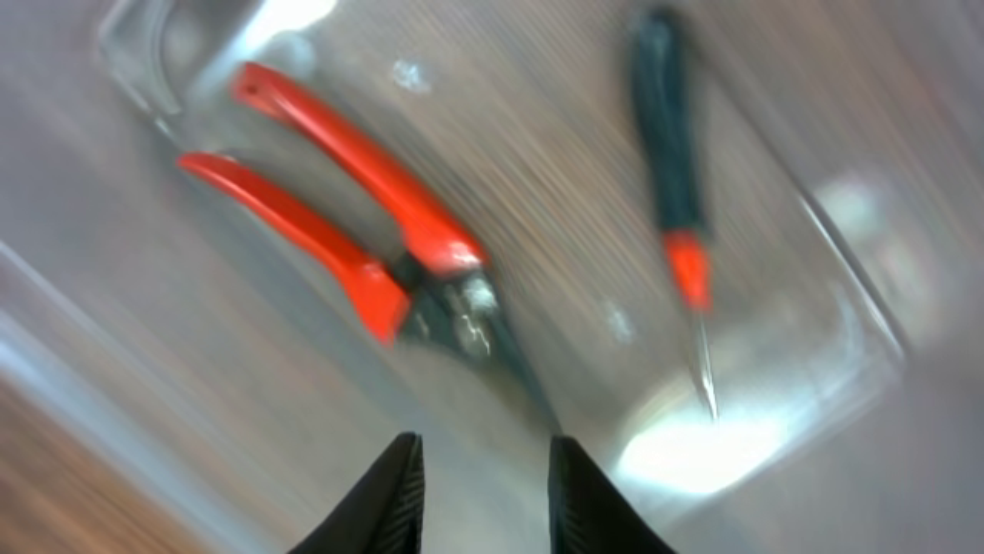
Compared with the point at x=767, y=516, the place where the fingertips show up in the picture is higher.
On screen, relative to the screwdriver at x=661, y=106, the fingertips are lower.
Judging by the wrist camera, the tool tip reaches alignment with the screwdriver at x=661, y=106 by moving up.
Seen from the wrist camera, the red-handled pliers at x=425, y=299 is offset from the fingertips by 2.2 cm left.
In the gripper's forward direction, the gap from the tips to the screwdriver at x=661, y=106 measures 10.7 cm.
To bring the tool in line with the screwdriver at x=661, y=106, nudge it right.
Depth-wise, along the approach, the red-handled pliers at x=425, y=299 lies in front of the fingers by 8.5 cm.
